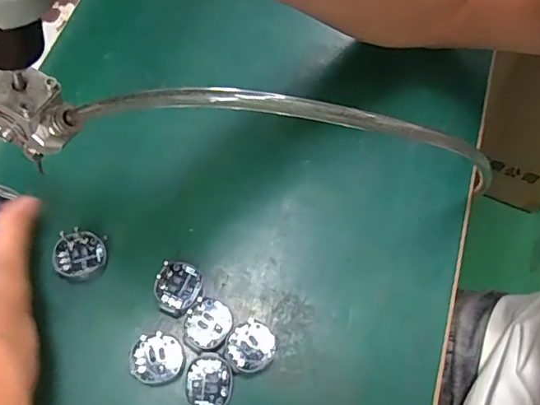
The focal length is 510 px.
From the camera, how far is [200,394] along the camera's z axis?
25.9cm

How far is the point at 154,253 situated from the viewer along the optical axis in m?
0.293

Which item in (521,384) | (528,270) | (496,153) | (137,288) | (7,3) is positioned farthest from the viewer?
(528,270)

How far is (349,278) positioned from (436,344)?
2.27 inches

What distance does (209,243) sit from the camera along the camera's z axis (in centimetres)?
30.1

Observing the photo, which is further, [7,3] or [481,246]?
[481,246]

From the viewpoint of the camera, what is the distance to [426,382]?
278 millimetres

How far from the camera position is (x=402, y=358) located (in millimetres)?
282

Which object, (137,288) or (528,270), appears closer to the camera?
(137,288)

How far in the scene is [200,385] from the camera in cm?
26.1

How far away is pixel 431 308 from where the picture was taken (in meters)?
0.293

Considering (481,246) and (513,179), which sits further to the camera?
(481,246)

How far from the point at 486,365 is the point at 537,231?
90.4 centimetres

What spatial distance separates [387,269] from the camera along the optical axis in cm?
30.5

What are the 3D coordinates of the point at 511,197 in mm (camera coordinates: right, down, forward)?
(517, -11, 1128)

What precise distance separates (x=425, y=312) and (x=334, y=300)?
0.050m

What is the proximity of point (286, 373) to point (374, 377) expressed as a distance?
0.154 feet

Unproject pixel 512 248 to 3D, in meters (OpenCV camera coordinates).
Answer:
(0.571, 0.108, 1.242)

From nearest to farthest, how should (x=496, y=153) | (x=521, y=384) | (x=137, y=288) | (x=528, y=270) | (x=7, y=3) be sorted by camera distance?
(x=7, y=3)
(x=137, y=288)
(x=521, y=384)
(x=496, y=153)
(x=528, y=270)

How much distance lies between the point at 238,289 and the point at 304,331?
0.142 ft

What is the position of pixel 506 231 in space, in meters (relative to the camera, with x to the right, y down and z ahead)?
(0.554, 0.069, 1.235)

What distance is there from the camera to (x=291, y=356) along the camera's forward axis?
0.279 m
